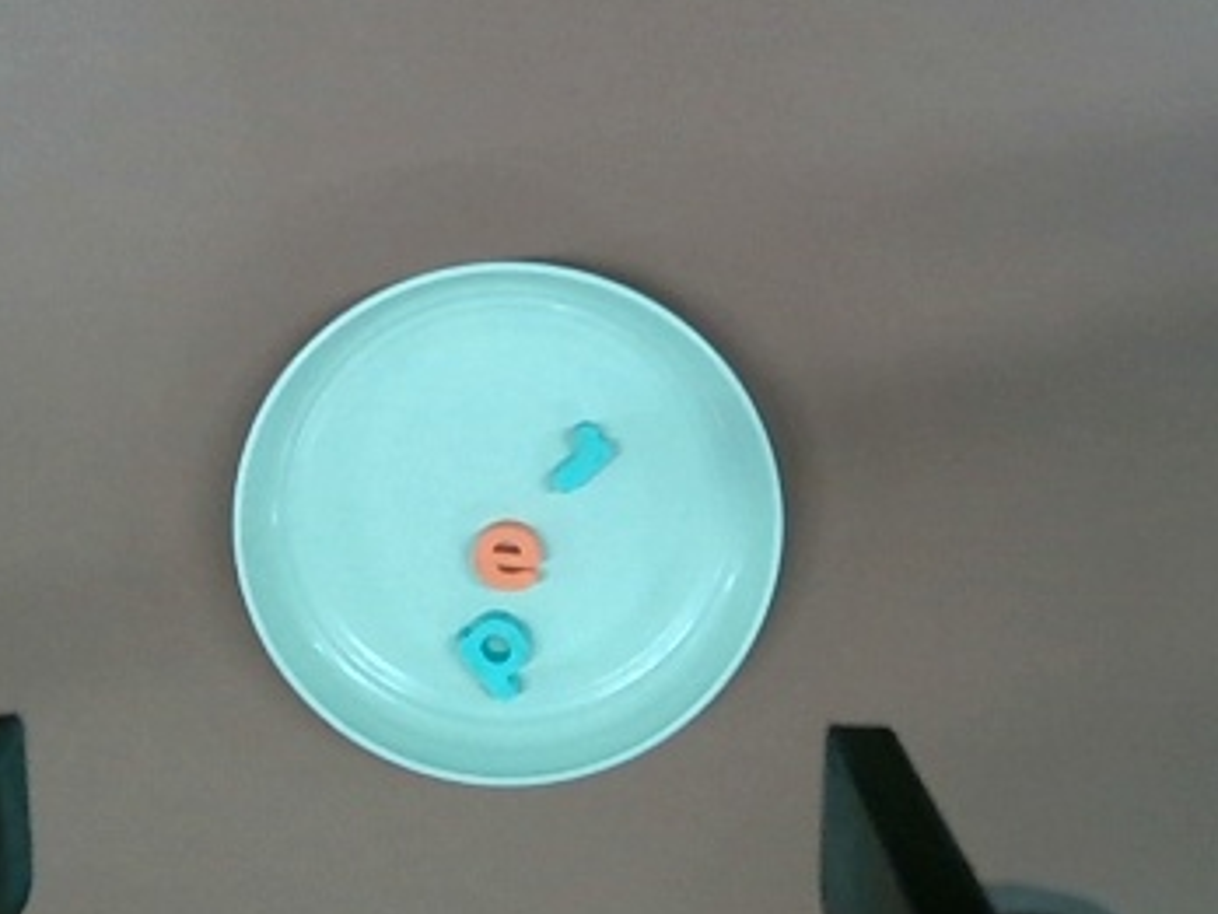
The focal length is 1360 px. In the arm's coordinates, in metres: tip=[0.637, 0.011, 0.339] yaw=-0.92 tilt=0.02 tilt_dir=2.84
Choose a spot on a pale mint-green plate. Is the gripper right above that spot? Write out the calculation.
Pale mint-green plate: at (428, 411)
Going straight down, the gripper lands at: (500, 312)
Offset right in the picture: about -0.027 m
Offset up in the picture: about -0.037 m
Picture right, in the arm's axes = (cos(yaw), sin(yaw)) = (cos(-0.92), sin(-0.92)) = (0.606, -0.796)
Picture up, in the arm's axes = (-sin(yaw), cos(yaw)) = (0.796, 0.606)
Move = offset right * picture right + offset up * picture up = -0.027 * (0.606, -0.796) + (-0.037) * (0.796, 0.606) = (-0.046, -0.001) m
New position = tip + move = (0.637, 0.011) + (-0.046, -0.001) = (0.591, 0.010) m
Length of the move = sqrt((-0.046)^2 + (-0.001)^2) = 0.046 m
Lined up (within 0.02 m)? 0.046 >= 0.02, so no
